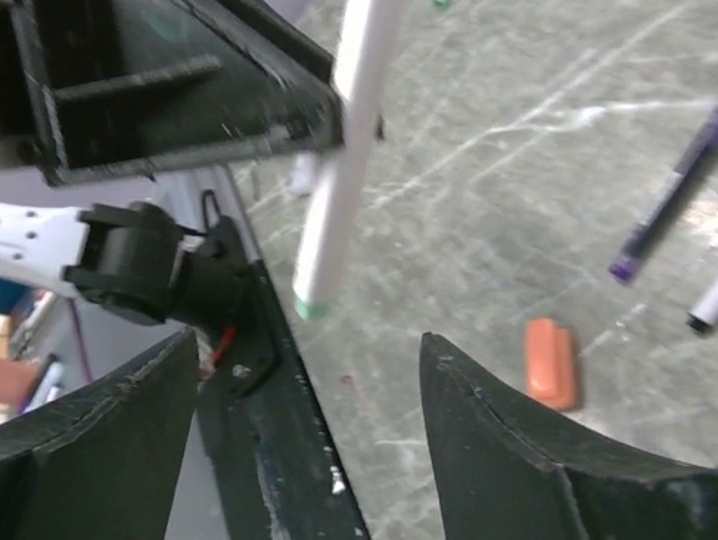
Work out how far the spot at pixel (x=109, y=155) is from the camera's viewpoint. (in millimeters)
Roughly 158 millimeters from the viewpoint.

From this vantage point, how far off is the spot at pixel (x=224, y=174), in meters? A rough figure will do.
About 0.63 meters from the camera.

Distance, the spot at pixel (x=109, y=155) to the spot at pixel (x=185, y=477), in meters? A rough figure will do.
Around 0.42 meters, point to point.

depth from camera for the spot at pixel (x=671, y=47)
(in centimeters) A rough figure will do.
33 centimeters from the camera.

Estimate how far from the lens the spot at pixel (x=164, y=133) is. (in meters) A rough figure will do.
Its depth is about 0.15 meters.

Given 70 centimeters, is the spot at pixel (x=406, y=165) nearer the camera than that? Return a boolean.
True

